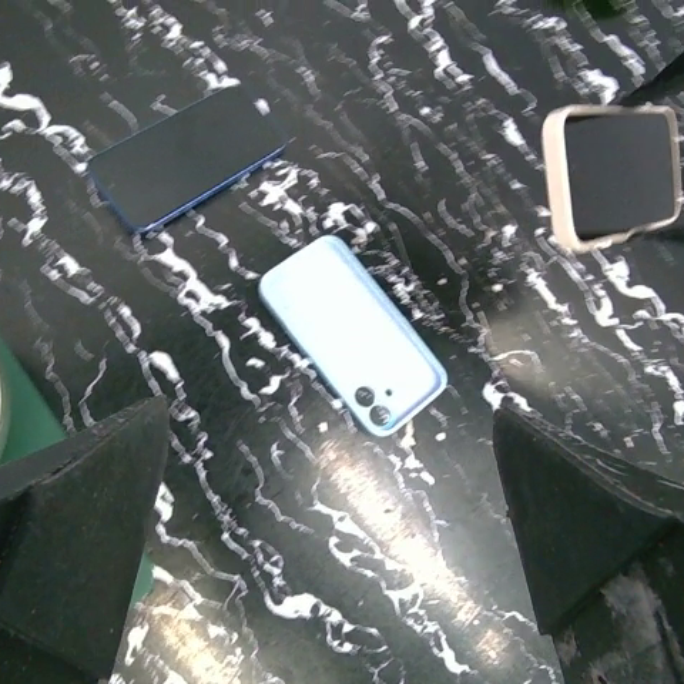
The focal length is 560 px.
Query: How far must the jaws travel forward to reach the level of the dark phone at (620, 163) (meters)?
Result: 0.210 meters
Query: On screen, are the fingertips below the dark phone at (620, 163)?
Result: yes
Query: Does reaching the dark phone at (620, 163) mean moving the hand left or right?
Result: right
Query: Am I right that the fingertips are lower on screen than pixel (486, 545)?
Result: no
